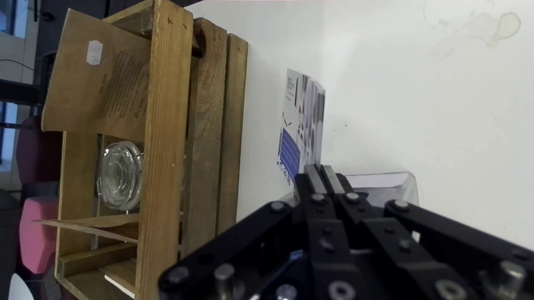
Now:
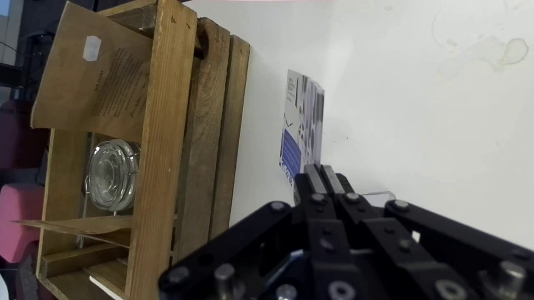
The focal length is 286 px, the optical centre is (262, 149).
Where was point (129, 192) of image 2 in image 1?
[137, 191]
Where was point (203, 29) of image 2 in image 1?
[200, 28]
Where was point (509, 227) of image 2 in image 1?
[512, 203]
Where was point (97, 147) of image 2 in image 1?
[107, 149]
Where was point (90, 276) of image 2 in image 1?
[105, 274]
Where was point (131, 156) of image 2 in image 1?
[137, 156]
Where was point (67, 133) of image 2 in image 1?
[78, 138]
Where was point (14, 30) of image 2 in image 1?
[31, 50]
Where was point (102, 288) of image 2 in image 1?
[116, 285]
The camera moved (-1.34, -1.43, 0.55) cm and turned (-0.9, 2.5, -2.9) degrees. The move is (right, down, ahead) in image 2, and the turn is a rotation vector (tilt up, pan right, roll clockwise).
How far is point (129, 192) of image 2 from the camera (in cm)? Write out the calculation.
In image 1: (137, 191)
Lens distortion: small
With the camera's turn undone = (137, 191) rotated by (0.9, -2.5, 2.9) degrees = (120, 180)
Parallax in y = 180 - 192 = -12 px
Pixels from centre = 180 - 149 = 31 px
Depth = (focal length * move down - pixels from centre * move ahead) / parallax = (286 * (-1.43) - 31 * 0.55) / (-12) = (-408.98 - 17.05) / (-12) = -426.03 / (-12) = 35.5 cm
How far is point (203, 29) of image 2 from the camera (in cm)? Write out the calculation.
In image 1: (200, 28)
Lens distortion: small
With the camera's turn undone = (200, 28) rotated by (0.9, -2.5, 2.9) degrees = (193, 18)
Parallax in y = 18 - 29 = -11 px
Pixels from centre = 18 - 149 = -131 px
Depth = (focal length * move down - pixels from centre * move ahead) / parallax = (286 * (-1.43) - (-131) * 0.55) / (-11) = (-408.98 - (-72.05)) / (-11) = -336.93 / (-11) = 30.6 cm
